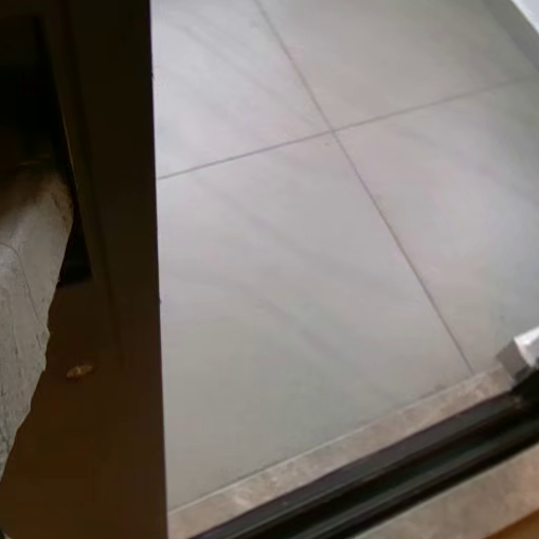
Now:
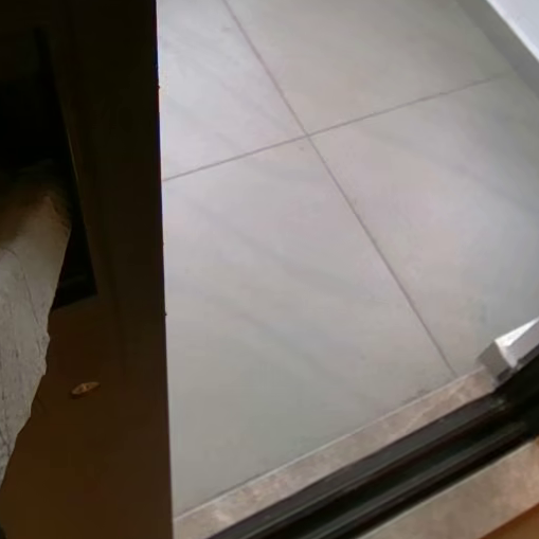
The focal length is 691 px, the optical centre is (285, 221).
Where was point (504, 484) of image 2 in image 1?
[520, 481]
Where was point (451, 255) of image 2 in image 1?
[471, 254]
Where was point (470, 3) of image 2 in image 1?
[497, 6]
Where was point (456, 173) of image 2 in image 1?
[479, 173]
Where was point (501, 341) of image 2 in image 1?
[520, 340]
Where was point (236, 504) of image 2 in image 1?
[254, 490]
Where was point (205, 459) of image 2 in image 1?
[225, 444]
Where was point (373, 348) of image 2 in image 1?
[392, 343]
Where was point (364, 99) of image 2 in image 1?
[389, 96]
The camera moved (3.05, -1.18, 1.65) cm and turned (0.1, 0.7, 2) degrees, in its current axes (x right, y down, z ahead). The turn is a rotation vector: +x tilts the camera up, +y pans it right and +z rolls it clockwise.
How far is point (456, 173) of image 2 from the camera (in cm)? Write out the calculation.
In image 1: (479, 173)
Lens distortion: small
Corrected for the turn = (479, 173) rotated by (-0.1, -0.7, -2) degrees = (468, 168)
Shift in x = 468 − 456 = 12 px
Pixels from centre = 468 − 285 = 183 px
Depth = (focal length × move right − pixels from centre × move ahead) / shift = (691 × 3.05 − 183 × 1.65) / 12 = (2107.55 − 301.95) / 12 = 1805.6 / 12 = 150.5 cm
